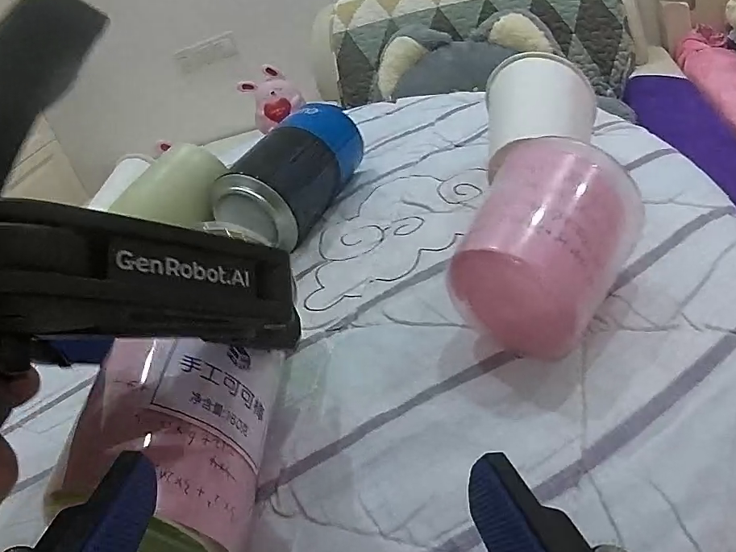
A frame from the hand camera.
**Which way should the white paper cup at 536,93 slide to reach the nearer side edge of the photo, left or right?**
right

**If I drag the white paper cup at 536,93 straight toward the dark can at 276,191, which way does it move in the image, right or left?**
left

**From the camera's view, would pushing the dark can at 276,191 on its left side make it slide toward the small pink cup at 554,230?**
yes

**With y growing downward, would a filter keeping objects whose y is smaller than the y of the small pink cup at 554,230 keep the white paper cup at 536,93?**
yes

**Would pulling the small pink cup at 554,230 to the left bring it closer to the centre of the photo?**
yes

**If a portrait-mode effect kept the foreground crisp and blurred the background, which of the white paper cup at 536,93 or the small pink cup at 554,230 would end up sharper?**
the small pink cup

